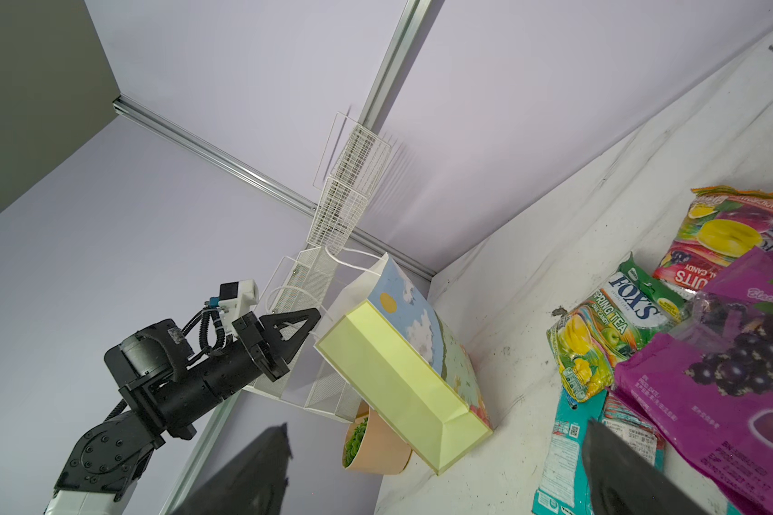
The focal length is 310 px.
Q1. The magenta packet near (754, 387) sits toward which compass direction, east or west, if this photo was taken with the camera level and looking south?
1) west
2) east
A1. 1)

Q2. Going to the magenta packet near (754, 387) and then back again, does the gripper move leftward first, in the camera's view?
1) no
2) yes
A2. 1)

